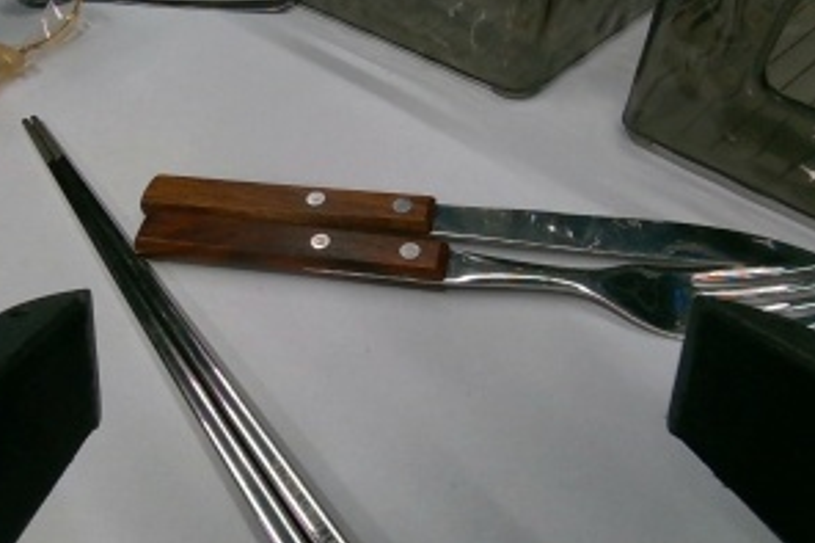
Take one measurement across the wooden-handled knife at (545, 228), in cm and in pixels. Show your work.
True size ≈ 19.3 cm
Endpoints: (148, 190), (814, 255)
Size in pixels = √((814 − 148)² + (255 − 190)²) = 669 px
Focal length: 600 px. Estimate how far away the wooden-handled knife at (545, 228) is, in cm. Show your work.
Distance = focal length × true size / size in pixels = 600 × 19.3 / 669 = 17.3 cm
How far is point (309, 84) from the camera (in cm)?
24.8
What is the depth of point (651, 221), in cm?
17.0
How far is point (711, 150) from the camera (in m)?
0.179
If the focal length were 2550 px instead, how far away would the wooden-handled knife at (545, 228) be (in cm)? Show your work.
Distance = focal length × true size / size in pixels = 2550 × 19.3 / 669 = 73.6 cm
